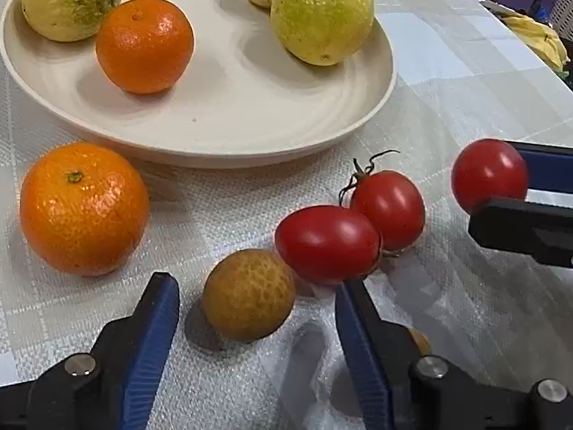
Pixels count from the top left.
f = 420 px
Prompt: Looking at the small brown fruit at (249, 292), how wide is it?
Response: 27 mm

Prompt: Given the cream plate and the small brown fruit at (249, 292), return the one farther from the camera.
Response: The cream plate

